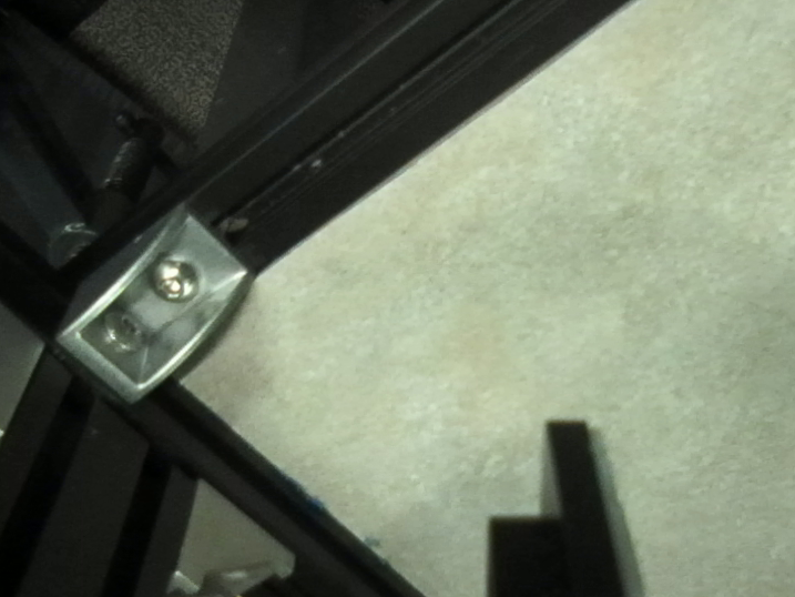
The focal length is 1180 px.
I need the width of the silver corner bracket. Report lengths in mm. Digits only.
20
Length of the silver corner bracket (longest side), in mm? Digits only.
35
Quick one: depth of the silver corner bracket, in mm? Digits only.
226
